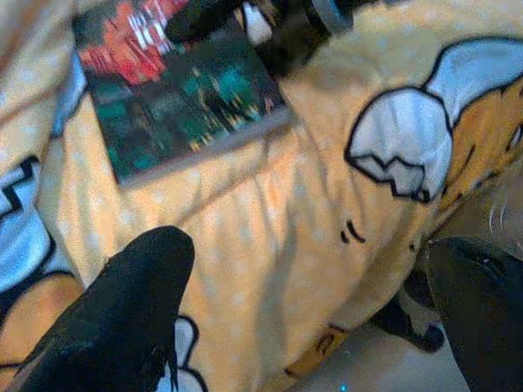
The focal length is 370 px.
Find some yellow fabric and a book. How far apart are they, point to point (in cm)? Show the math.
Yellow fabric: pixel (264, 209), depth ≈ 29.7 cm
Book: pixel (176, 105), depth ≈ 30.4 cm
Offset in the image plane ≈ 11.2 cm
Depth offset = 30.4 − 29.7 = 0.7 cm
Total distance = √(offset in the image plane² + depth offset²) = √(11.2² + 0.7²) = 11.2 cm
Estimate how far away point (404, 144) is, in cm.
32.4
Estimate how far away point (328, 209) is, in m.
0.317
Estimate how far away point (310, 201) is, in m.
0.309
